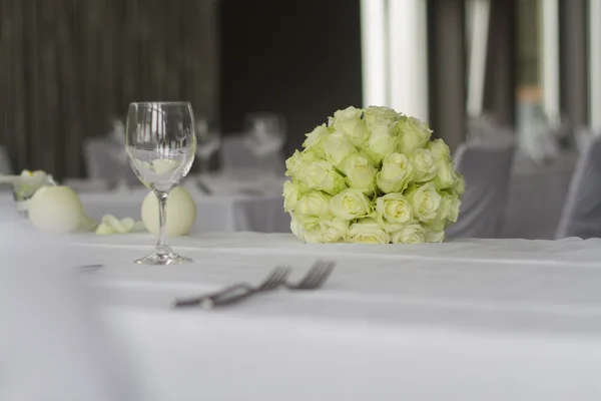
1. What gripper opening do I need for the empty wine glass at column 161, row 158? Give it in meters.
Just about 0.077 meters.
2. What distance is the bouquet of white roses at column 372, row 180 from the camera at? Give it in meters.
The bouquet of white roses at column 372, row 180 sits about 1.970 meters away.
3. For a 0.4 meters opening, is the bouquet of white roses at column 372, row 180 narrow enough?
yes
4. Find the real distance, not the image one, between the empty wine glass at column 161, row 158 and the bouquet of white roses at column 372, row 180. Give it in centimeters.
I'd say 30.1 centimeters.
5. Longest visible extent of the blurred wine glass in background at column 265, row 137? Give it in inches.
Best guess, 7.8 inches.
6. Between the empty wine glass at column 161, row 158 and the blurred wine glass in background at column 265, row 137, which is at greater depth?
The blurred wine glass in background, it's more distant.
